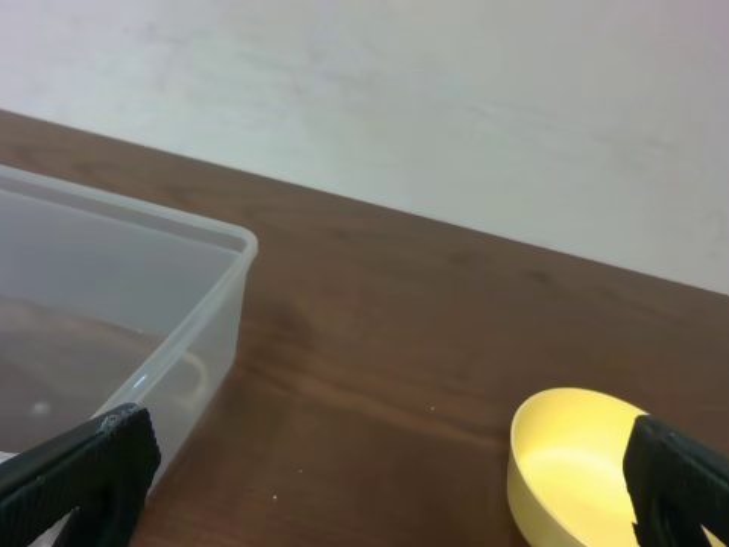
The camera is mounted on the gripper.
[request] What is the two-direction offset between the gripper axis and the yellow bowl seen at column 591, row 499?
(a) 12.8 cm left; 18.2 cm down (b) 12.8 cm right; 18.2 cm down (c) 12.8 cm right; 18.2 cm up (d) 12.8 cm left; 18.2 cm up
[reply] (b)
[request] How should I move, left or right, to get my gripper in line with the container seen at column 75, row 283?
(a) left (b) right
[reply] (a)
[request] How much more forward travel do the fingers need to be level with the container seen at column 75, row 283?
(a) 10.3 cm (b) 23.0 cm (c) 6.9 cm (d) 15.4 cm
[reply] (b)
[request] Along the gripper's axis, how far is the yellow bowl ahead of the jaws?
(a) 14.6 cm (b) 8.7 cm
[reply] (a)
